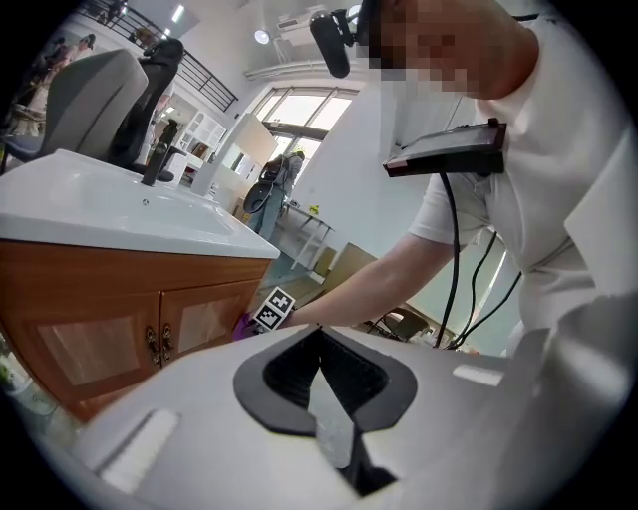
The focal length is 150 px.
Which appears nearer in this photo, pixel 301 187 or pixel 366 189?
pixel 366 189

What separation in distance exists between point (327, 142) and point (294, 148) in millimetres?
961

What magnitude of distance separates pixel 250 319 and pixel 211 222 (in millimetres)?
331

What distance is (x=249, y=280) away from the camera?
15.74 inches

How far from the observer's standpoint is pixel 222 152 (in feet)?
6.855

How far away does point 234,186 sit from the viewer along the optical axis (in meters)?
2.643

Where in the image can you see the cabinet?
[121, 329]

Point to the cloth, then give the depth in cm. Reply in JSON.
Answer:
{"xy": [244, 325], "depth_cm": 41.6}

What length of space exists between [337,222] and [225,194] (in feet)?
7.312

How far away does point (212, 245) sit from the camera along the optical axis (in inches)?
9.48

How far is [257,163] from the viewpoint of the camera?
107.35 inches

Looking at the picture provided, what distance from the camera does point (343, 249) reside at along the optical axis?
252.2 cm

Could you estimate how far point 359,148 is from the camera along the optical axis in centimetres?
244.2

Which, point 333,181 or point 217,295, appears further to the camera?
point 333,181

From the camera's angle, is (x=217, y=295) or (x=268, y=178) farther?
(x=268, y=178)

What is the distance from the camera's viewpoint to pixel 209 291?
287mm

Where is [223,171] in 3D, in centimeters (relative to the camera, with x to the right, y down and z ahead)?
(-170.3, -148.7, 227.9)

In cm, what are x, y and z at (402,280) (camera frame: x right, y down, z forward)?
(17.8, 5.7, 28.9)

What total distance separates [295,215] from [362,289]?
2.386 metres
